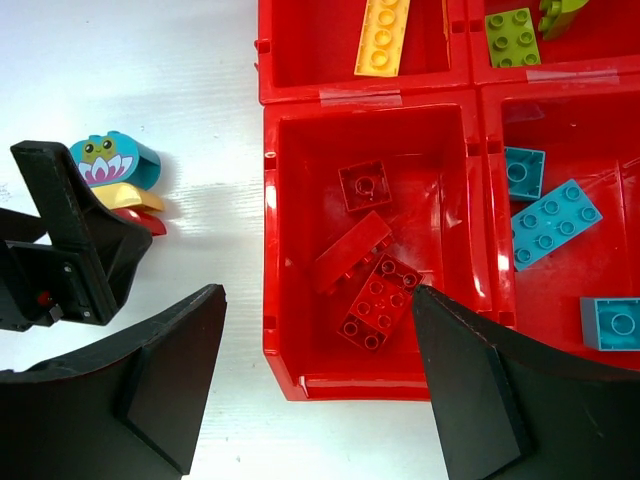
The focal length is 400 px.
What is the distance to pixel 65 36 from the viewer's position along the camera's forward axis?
1.134 ft

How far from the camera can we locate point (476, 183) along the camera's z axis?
0.205 metres

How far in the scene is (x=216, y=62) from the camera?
32.1cm

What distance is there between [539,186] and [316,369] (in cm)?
18.3

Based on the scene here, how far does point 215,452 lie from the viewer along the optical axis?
0.939 feet

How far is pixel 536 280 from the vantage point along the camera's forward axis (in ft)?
0.866

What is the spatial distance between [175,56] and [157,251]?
0.164 metres

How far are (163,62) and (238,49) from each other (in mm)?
66

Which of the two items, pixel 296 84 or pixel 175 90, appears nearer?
pixel 296 84

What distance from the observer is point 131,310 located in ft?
1.011

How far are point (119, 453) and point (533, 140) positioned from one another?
0.897 feet

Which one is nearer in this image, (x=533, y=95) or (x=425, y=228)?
(x=533, y=95)

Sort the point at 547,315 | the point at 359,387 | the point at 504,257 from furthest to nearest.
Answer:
the point at 547,315, the point at 359,387, the point at 504,257

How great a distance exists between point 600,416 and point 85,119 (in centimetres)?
38.8

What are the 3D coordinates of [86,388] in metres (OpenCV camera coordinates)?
(-0.038, 0.025, 0.064)

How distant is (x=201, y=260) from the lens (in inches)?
11.98

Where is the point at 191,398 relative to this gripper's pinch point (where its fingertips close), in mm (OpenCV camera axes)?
(-36, 26, -35)

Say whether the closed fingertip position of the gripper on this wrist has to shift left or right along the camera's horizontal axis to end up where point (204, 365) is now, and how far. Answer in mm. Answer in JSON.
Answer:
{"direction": "left", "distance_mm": 36}

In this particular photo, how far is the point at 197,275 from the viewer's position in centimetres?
30.3

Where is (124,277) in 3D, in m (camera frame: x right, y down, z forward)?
(-0.122, 0.025, 0.249)

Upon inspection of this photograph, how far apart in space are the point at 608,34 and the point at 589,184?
0.353 feet

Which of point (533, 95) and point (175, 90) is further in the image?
point (175, 90)

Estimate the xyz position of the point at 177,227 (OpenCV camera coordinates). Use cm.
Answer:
(-11.0, -0.9, 31.0)

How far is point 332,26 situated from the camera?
30.8 cm

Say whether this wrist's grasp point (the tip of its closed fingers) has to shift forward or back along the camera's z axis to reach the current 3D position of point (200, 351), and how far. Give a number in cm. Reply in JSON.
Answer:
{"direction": "back", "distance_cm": 2.7}

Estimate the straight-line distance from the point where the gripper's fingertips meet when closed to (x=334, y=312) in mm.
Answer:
135

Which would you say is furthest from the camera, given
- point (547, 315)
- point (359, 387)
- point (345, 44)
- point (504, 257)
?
point (345, 44)
